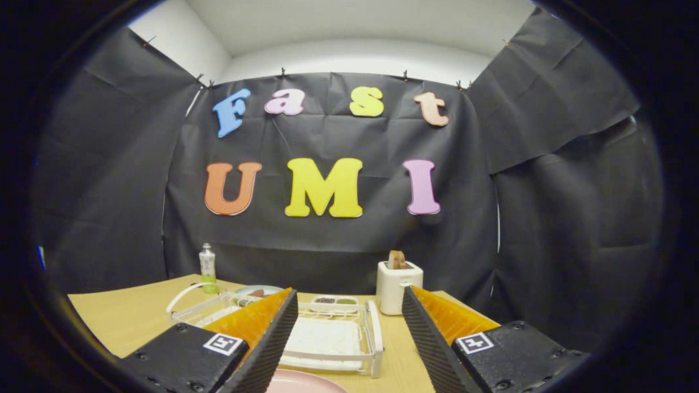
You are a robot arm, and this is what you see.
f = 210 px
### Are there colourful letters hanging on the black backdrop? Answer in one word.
Yes

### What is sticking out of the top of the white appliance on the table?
Slices of bread

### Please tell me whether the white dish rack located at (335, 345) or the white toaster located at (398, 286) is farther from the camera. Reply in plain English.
Checking the white dish rack located at (335, 345) against the white toaster located at (398, 286), the farther from the camera turns out to be the white toaster.

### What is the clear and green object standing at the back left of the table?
It is a bottle with green liquid in the bottom.

